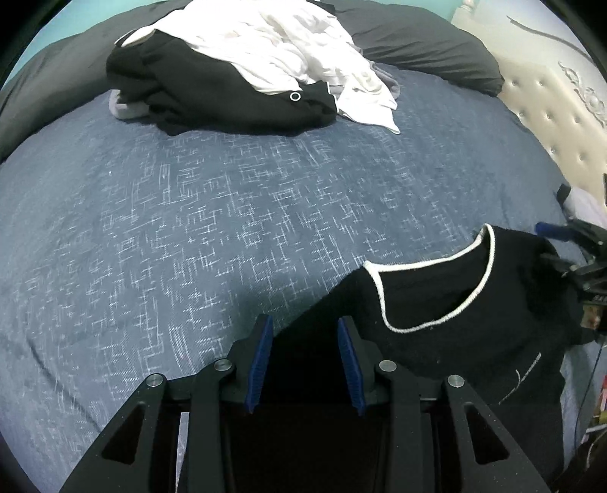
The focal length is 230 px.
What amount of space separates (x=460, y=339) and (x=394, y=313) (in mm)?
71

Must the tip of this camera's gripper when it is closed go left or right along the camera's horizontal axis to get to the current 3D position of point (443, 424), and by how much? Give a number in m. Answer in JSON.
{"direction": "right", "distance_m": 0.043}

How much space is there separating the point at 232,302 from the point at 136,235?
0.100m

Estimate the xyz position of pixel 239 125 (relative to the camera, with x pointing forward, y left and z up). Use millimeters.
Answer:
(206, 67, 136)

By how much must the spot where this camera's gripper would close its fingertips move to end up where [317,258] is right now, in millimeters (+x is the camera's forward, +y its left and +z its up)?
(39, -10, 34)

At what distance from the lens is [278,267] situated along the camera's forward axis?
16.1 cm

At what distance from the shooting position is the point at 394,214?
205 mm

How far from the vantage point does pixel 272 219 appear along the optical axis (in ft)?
0.583

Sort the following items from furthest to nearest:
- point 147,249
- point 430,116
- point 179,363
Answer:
point 430,116 → point 147,249 → point 179,363

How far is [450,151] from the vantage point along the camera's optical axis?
0.937ft

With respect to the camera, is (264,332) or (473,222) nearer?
(264,332)

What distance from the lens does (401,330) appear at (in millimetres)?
148

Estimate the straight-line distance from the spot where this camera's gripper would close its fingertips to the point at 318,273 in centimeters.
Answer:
4.2

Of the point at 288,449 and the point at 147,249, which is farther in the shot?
the point at 147,249

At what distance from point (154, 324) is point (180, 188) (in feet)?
0.377

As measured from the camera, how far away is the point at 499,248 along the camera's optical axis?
186 mm

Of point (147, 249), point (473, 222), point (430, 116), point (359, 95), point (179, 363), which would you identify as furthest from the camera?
point (430, 116)

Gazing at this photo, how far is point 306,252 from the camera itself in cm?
17.0

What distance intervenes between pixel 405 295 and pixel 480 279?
0.093 meters

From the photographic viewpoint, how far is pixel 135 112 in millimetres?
196

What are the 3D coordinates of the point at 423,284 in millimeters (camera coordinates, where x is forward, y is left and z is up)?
(165, -94, -21)

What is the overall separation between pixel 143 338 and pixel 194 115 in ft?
0.699

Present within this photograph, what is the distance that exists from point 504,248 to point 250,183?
0.271 metres

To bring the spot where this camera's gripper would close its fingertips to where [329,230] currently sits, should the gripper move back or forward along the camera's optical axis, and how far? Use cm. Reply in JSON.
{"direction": "forward", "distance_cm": 5.2}

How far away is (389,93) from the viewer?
0.312 m

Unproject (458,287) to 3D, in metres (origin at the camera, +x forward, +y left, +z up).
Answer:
(0.168, -0.133, -0.026)

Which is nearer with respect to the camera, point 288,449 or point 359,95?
point 288,449
